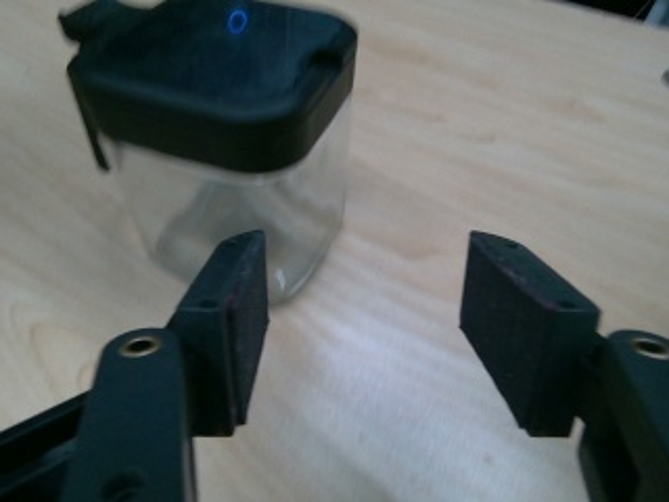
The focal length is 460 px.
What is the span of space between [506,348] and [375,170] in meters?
0.165

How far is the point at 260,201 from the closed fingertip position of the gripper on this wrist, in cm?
4.6

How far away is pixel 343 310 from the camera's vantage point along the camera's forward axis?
0.587 feet

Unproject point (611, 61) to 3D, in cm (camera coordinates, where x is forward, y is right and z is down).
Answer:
(32.8, 20.0, -13.7)

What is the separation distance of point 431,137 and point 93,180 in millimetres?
182

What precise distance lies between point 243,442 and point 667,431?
0.396 feet

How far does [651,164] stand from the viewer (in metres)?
0.249

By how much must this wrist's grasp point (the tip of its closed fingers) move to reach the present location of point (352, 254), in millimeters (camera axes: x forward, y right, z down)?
(86, 0, -5)

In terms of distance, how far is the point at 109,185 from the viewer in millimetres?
224

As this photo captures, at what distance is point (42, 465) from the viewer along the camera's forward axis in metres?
0.061

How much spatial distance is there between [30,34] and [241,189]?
0.314 meters

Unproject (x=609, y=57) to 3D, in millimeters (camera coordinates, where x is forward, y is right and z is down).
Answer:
(333, 202, -142)

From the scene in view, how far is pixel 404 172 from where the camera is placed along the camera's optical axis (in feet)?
0.779

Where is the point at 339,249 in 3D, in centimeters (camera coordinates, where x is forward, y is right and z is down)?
(20.0, 0.2, 0.0)

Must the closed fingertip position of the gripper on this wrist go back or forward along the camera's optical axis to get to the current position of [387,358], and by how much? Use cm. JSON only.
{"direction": "forward", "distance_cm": 5.3}

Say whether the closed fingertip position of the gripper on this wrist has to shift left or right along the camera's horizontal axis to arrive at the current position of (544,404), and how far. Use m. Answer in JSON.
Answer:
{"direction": "right", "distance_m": 0.028}

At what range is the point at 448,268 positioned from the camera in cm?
19.5

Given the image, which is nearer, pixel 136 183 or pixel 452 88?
pixel 136 183

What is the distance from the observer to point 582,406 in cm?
7.3

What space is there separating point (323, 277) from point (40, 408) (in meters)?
0.110

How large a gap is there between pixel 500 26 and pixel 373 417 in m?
0.340

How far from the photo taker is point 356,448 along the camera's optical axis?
0.144 m

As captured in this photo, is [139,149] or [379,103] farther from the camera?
[379,103]

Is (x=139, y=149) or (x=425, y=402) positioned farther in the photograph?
(x=425, y=402)

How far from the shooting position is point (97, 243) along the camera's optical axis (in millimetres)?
198

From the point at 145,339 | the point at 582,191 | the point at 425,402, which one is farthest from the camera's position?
the point at 582,191

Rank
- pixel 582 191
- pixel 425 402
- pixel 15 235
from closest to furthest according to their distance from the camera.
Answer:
pixel 425 402 → pixel 15 235 → pixel 582 191
